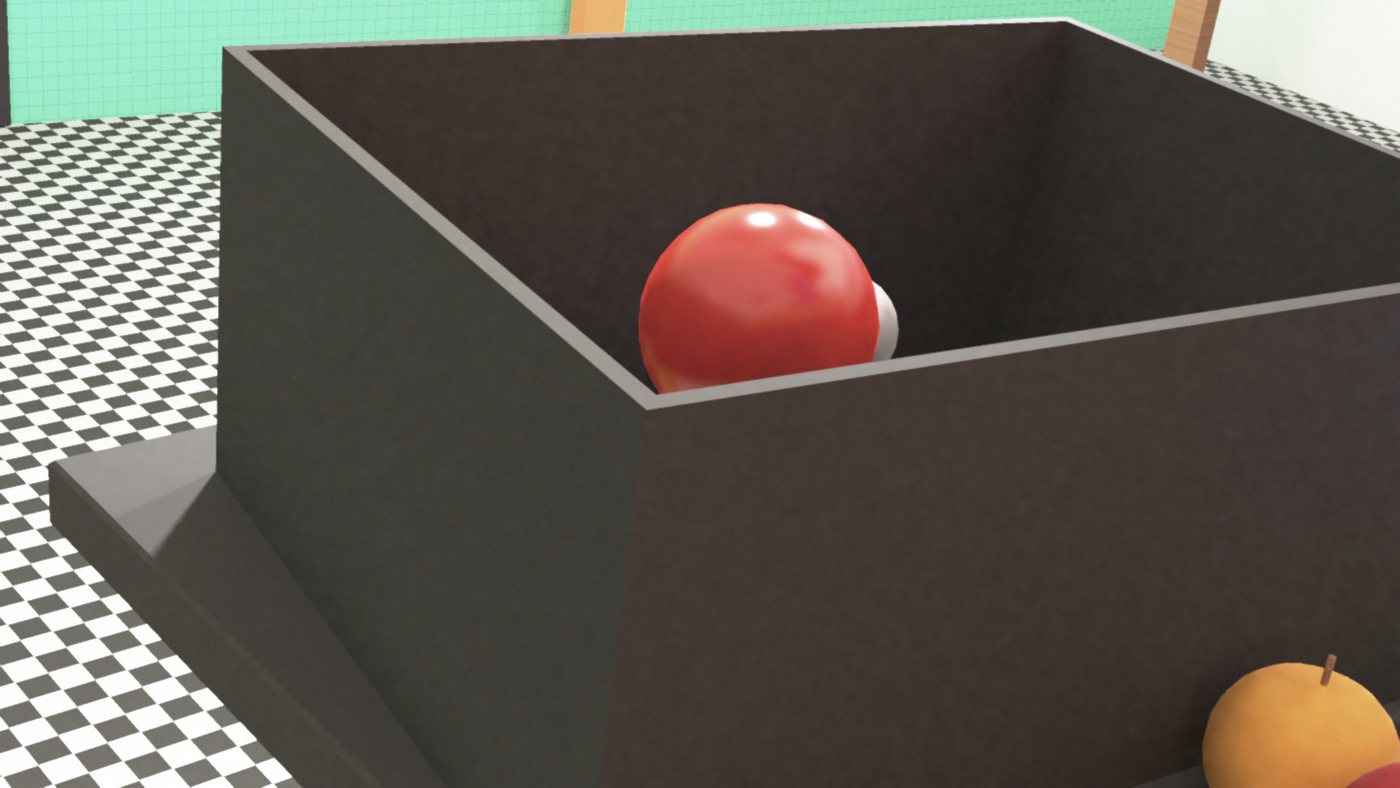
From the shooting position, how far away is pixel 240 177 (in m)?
0.665

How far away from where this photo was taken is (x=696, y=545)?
468 millimetres

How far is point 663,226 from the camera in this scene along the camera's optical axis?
79.2 centimetres

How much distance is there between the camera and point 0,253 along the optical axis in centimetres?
292.0

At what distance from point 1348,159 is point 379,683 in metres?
0.424

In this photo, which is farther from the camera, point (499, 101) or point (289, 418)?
point (499, 101)

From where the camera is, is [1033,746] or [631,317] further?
[631,317]

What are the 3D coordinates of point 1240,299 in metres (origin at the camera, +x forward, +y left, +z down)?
(0.796, -0.228, -0.040)

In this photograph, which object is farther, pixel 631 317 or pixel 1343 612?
pixel 631 317

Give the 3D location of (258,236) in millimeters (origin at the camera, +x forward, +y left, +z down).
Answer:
(657, 154, -55)

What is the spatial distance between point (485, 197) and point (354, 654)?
0.200 meters

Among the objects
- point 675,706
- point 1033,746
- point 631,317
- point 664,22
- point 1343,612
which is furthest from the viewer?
point 664,22

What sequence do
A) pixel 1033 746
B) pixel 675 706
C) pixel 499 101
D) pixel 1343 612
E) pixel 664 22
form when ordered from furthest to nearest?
pixel 664 22
pixel 499 101
pixel 1343 612
pixel 1033 746
pixel 675 706

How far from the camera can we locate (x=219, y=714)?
1.932 metres

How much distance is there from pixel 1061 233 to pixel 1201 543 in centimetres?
32.6

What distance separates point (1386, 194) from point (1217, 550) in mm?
215

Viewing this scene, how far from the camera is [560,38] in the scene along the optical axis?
72.8 centimetres

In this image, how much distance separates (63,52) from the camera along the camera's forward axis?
3.453 meters

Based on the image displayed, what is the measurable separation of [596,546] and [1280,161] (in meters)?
0.419

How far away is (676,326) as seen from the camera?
595 millimetres

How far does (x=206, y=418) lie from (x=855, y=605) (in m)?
2.121

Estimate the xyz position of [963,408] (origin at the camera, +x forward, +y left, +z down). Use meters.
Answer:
(0.498, -0.070, 0.004)

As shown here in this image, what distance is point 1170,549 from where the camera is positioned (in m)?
0.575
